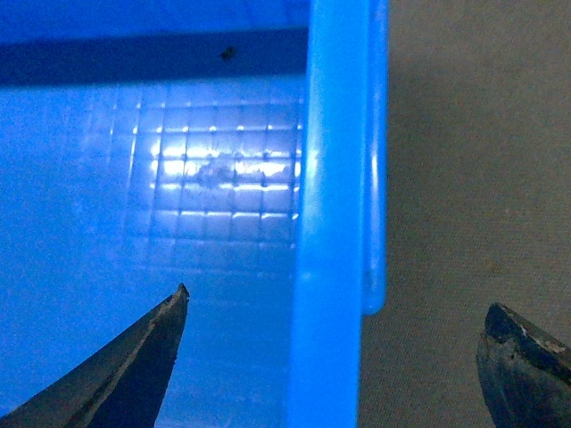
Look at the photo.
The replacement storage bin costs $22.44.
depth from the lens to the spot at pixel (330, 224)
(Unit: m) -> 0.078 meters.
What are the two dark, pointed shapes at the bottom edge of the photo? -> Gripper fingers
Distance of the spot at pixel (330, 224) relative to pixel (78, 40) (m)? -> 0.336 meters.
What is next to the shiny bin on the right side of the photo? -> A plain dark grey surface is next to the bin.
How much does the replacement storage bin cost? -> The replacement storage bin costs $22.44.
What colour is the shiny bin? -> The shiny bin is blue.
